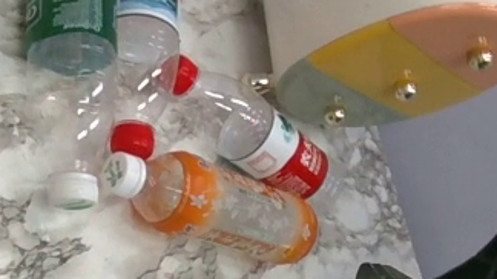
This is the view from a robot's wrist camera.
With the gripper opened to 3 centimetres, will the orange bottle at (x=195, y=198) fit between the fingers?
no

